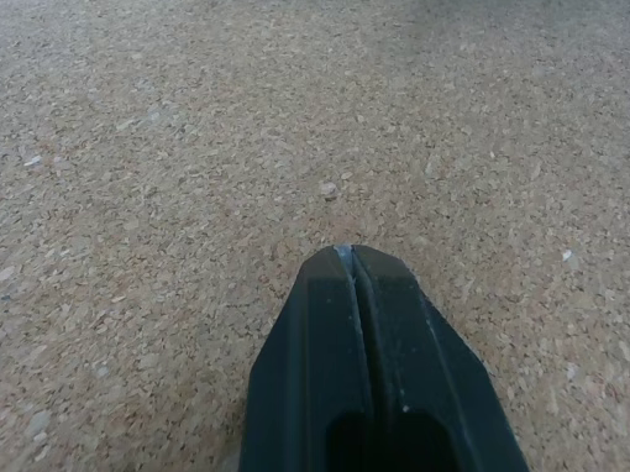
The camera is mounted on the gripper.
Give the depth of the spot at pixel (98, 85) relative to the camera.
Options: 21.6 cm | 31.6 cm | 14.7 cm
14.7 cm
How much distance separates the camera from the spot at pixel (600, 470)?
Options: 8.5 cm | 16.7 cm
8.5 cm
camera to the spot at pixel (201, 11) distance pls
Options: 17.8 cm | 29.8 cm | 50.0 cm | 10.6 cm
17.8 cm
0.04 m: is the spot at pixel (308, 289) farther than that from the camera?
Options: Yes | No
Yes
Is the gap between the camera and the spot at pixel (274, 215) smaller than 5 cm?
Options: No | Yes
No
